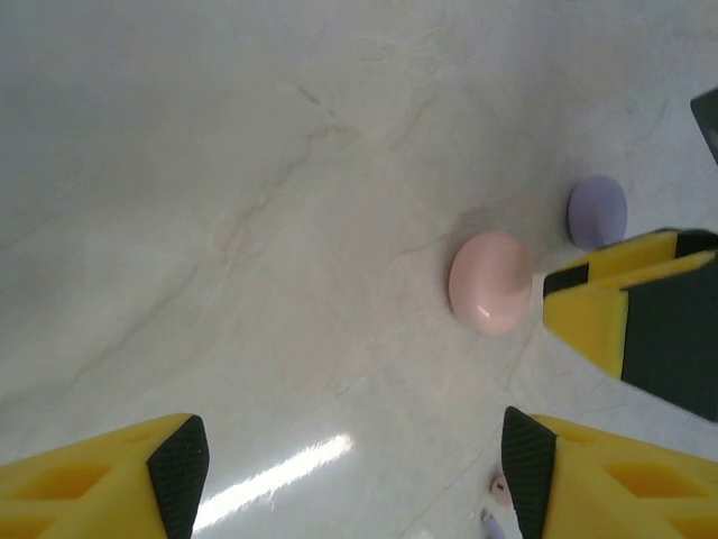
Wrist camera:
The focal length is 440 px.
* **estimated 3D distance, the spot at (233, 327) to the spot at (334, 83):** 0.100 m
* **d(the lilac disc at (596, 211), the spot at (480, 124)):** 0.097 m
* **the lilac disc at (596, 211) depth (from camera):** 0.260 m
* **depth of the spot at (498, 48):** 0.229 m
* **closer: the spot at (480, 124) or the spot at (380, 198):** The spot at (380, 198)
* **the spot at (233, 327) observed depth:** 0.150 m
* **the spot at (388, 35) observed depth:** 0.185 m
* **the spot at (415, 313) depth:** 0.200 m
